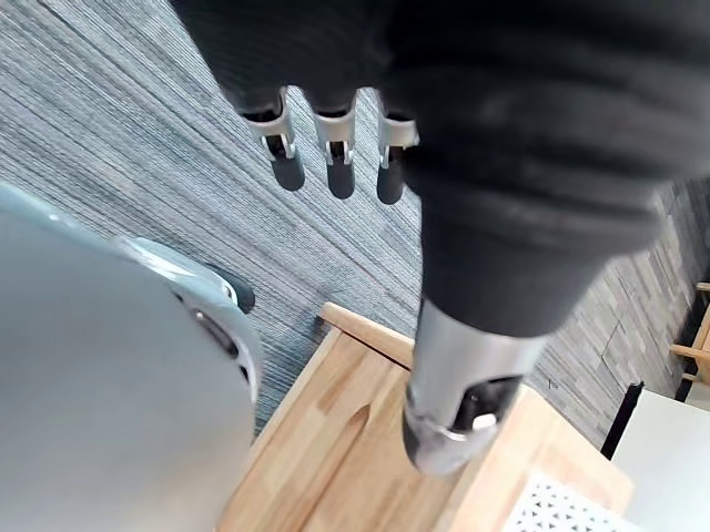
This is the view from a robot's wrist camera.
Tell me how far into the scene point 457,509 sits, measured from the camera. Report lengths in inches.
11.2 inches
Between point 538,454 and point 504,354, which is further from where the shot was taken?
Point 538,454
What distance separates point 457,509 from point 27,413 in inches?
12.1 inches
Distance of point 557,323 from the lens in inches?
2.5 inches
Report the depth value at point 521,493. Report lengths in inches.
12.5 inches
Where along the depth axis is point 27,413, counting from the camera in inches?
3.4 inches
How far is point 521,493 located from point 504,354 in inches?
13.5 inches
